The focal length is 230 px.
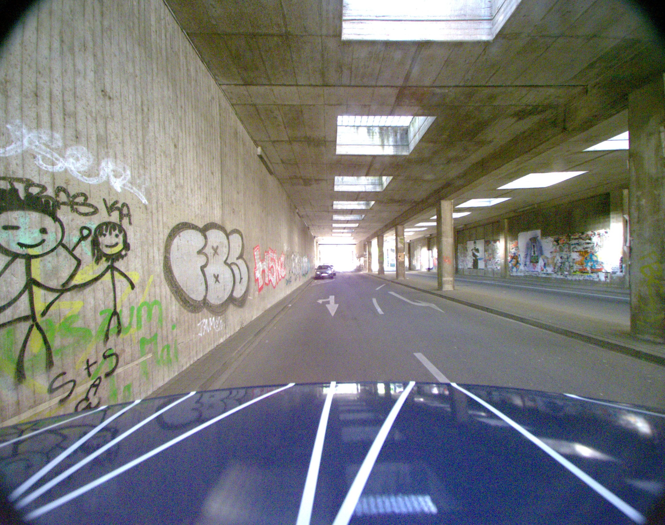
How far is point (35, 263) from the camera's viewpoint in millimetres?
1692

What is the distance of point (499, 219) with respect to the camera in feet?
59.7

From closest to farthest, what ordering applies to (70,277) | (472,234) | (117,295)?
(70,277), (117,295), (472,234)

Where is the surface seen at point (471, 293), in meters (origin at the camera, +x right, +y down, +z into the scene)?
(6.46, 1.33, 10.98)

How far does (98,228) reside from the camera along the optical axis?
7.02 feet

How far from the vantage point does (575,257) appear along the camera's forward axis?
12776 millimetres

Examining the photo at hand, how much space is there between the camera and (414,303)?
9.06 meters

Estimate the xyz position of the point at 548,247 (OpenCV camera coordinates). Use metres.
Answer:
(13.20, -1.09, 14.39)

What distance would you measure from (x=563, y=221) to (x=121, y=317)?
754 inches

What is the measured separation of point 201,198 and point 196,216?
36 cm

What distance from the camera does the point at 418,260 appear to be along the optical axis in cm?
3626

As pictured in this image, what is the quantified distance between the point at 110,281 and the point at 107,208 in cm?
70

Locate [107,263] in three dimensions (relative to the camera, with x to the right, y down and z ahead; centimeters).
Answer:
(-213, -2, 220)

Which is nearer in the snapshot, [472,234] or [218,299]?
[218,299]

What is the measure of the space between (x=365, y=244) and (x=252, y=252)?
1183 inches

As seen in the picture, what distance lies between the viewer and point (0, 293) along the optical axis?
1.49m

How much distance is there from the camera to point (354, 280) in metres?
20.7

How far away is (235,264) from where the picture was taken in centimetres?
521

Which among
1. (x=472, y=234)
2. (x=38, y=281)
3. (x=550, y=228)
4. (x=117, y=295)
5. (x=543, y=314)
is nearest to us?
(x=38, y=281)

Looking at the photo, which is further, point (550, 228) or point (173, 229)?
point (550, 228)

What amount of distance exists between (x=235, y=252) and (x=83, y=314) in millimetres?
3257

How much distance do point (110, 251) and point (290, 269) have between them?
9.86 metres

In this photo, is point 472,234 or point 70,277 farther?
point 472,234
